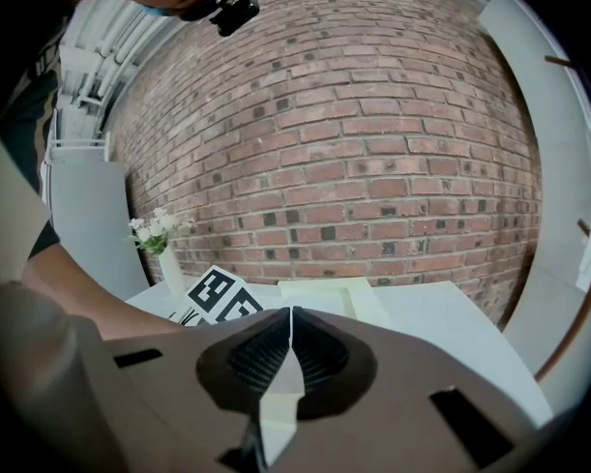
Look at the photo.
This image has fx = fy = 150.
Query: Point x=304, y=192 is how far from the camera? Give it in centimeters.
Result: 40.2 centimeters
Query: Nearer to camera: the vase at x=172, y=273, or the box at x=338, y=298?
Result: The box
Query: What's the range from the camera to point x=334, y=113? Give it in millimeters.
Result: 323 millimeters
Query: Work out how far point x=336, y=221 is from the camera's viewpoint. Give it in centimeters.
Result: 40.3 centimeters
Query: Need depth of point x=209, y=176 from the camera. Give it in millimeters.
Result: 463 millimeters
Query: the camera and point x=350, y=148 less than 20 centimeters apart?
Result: Nope
